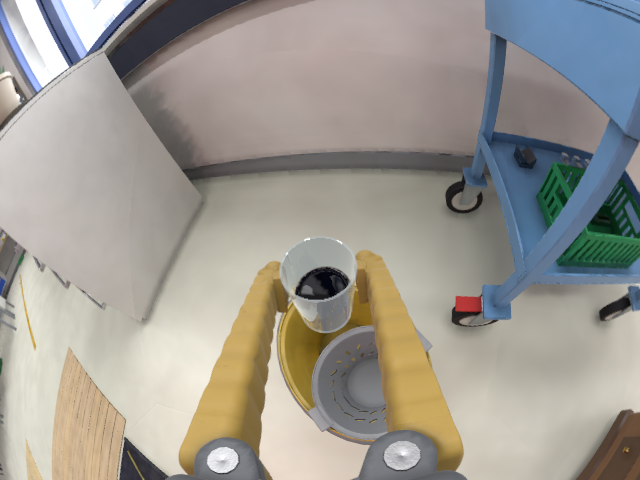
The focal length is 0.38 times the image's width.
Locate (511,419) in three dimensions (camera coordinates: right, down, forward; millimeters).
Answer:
(566, 531, 411)

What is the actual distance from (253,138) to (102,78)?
31.70 inches

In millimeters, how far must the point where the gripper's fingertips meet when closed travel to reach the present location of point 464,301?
480

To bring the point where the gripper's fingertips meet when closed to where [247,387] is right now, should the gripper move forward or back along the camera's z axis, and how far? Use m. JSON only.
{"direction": "back", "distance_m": 0.151}

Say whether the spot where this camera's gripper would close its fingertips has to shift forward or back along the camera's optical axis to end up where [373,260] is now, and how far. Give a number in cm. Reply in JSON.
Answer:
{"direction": "back", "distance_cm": 2.0}

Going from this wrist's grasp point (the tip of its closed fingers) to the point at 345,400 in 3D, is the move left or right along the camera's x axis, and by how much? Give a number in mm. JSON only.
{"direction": "right", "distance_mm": 54}

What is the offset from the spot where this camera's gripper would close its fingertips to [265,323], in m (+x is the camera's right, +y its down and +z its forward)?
(-0.035, 0.016, -0.090)

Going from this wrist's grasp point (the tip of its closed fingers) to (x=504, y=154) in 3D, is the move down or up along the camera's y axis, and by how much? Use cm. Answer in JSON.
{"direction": "up", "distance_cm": 28.8}

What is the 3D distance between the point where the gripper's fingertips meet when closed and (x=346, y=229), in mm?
719

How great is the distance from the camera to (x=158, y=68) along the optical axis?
0.775 meters

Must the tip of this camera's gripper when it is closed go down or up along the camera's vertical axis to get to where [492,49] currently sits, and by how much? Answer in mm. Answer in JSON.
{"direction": "up", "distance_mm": 500}

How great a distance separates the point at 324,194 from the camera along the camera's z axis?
3.527ft

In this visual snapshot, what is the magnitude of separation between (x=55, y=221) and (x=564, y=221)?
1.307 m

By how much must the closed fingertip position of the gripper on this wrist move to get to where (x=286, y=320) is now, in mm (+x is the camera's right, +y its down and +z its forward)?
(-76, 144, 288)

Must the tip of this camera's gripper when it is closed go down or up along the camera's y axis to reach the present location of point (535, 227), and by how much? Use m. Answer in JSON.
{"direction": "up", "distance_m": 0.065}

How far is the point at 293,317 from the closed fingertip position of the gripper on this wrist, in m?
0.342

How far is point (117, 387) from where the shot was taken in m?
0.728

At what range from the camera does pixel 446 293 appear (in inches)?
27.62

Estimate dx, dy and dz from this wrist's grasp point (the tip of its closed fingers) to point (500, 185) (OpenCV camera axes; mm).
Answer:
(430, -166, 226)

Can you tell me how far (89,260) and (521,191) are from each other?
1430mm
